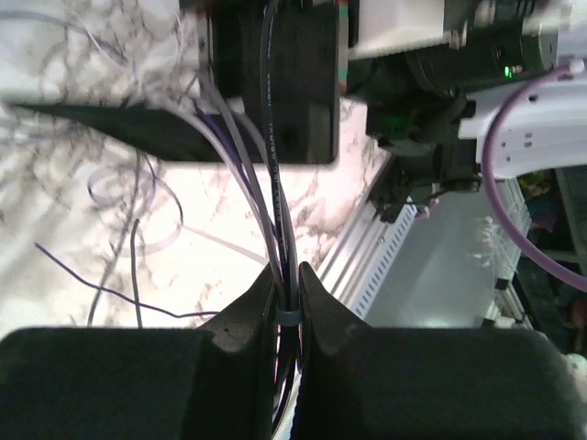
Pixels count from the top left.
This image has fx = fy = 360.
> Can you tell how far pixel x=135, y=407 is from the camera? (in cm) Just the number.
2.9
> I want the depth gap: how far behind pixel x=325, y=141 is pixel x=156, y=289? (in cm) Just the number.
21.0
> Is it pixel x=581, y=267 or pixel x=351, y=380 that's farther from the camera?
pixel x=581, y=267
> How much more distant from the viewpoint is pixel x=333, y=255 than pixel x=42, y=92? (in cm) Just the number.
21.4
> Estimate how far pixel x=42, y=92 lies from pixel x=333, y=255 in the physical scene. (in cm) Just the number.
35.9
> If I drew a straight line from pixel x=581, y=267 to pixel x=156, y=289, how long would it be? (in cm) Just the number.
289.5
